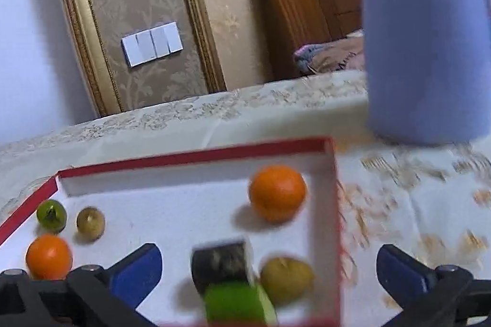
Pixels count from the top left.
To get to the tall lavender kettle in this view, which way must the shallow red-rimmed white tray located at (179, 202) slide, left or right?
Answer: Right
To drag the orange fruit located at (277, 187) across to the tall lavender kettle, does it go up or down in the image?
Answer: Up
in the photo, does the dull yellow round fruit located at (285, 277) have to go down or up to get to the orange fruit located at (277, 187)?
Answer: Up
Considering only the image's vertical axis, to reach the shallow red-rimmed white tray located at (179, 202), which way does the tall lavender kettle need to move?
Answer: Down
